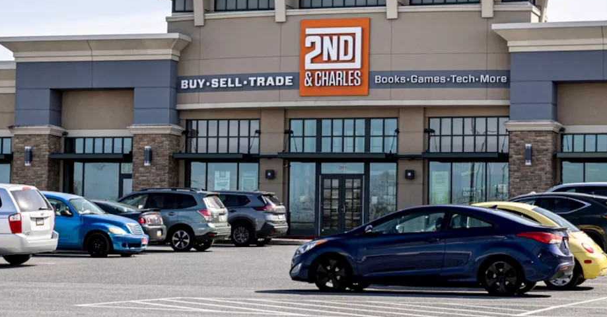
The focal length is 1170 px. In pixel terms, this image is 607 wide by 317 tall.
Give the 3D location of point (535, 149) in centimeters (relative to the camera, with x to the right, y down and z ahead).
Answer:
(779, -30, 3899)

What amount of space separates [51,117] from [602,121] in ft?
67.1

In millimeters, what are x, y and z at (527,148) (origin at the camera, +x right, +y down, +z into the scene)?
(7527, -342, 38995)

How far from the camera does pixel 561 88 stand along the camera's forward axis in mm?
39882

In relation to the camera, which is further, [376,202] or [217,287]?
[376,202]

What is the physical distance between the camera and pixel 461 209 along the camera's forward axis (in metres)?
17.9

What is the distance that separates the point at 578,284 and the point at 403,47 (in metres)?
22.2

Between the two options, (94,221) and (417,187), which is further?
(417,187)

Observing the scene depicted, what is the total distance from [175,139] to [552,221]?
26.2 metres

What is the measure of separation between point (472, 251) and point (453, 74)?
23.5 metres

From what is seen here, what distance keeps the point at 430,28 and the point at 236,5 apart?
7.70m

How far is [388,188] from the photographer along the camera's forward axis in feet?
138

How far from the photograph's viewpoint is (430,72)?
40.7 m

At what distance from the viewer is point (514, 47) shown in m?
39.5

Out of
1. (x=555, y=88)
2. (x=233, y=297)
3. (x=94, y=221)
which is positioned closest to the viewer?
(x=233, y=297)

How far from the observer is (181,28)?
4418cm

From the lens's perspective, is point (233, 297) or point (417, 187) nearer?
point (233, 297)

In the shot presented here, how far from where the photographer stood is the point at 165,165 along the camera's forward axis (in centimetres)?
4317

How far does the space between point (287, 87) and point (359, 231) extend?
79.5 feet

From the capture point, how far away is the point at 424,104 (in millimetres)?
40700

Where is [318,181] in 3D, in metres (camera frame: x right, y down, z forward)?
(0.53, 0.84, 42.78)

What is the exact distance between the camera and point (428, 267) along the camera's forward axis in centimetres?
1768

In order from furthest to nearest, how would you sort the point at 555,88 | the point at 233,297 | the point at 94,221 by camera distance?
the point at 555,88 > the point at 94,221 > the point at 233,297
